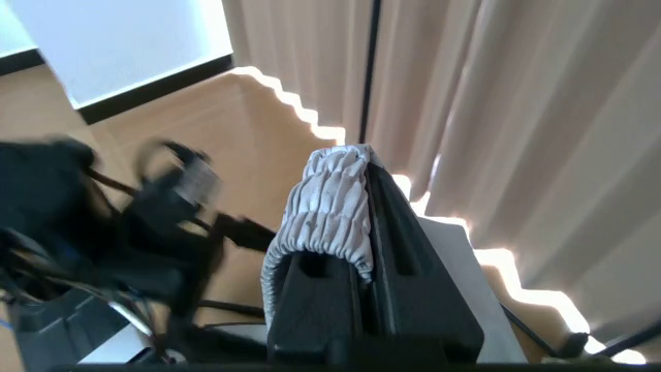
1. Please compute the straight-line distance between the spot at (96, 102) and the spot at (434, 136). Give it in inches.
64.6 in.
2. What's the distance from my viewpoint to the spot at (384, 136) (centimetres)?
111.0 cm.
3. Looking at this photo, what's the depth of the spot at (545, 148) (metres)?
0.733 m.
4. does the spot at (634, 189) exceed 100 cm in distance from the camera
No.
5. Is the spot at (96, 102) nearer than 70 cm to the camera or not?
No.
